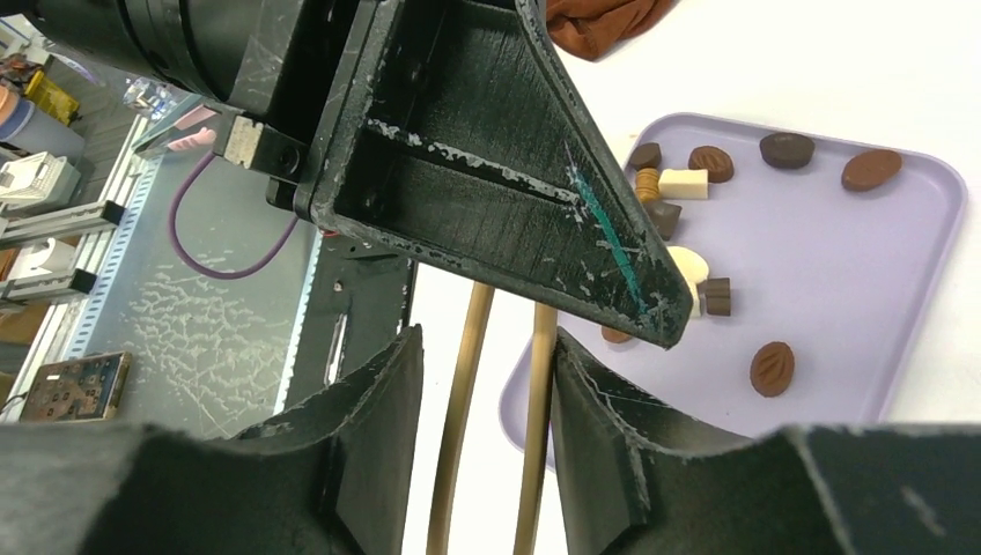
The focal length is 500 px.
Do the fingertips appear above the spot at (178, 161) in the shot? no
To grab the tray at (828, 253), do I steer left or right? right
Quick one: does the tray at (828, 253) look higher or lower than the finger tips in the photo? higher
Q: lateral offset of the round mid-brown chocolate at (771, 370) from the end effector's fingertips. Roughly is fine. right: 18 centimetres
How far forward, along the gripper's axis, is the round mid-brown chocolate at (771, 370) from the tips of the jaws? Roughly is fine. 7 centimetres
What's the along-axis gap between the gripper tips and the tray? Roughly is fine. 15 centimetres
